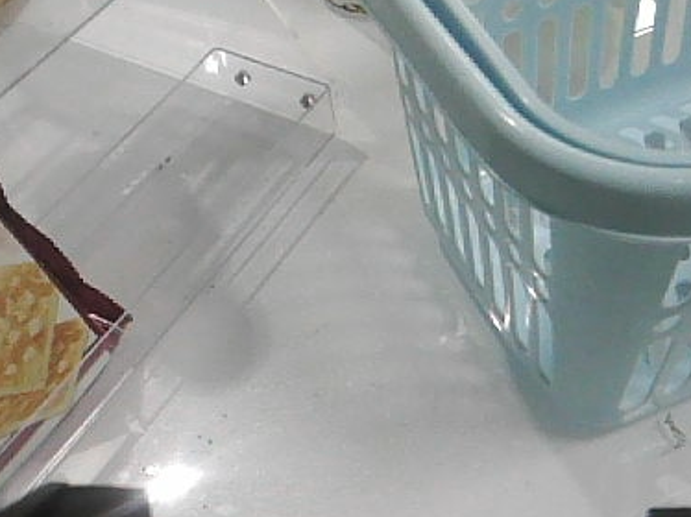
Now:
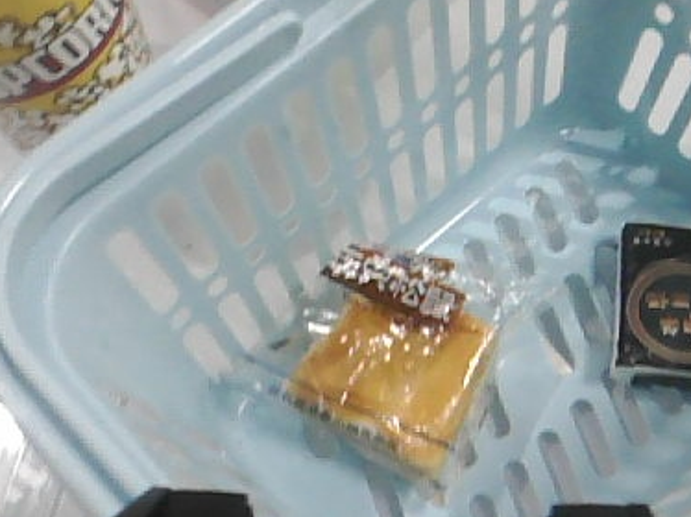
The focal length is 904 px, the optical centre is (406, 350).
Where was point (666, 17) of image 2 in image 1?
out of view
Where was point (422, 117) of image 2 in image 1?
out of view
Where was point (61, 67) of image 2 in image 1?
out of view
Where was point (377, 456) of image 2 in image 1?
hidden
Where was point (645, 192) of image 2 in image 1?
out of view
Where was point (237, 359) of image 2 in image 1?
hidden
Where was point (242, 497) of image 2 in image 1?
on the gripper
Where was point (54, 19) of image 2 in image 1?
out of view
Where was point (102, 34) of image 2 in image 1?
out of view
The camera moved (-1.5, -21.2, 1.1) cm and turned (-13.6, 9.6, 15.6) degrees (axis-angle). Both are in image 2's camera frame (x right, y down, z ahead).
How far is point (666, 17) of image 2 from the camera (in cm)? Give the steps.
Same point in image 1: out of view, so can't triangulate
Estimated depth ≈ 38.7 cm
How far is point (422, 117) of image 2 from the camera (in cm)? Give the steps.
Same point in image 1: out of view, so can't triangulate
Estimated depth ≈ 38.2 cm
